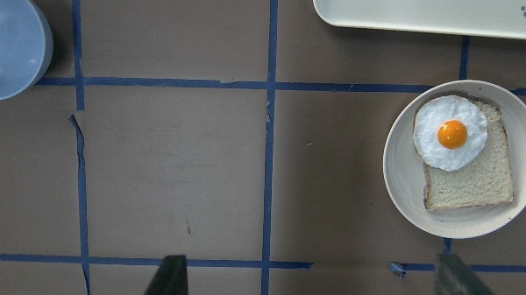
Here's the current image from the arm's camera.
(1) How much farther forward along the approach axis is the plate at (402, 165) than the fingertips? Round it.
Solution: 14 inches
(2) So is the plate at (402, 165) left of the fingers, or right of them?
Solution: Right
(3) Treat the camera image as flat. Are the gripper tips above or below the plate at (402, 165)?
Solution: Below
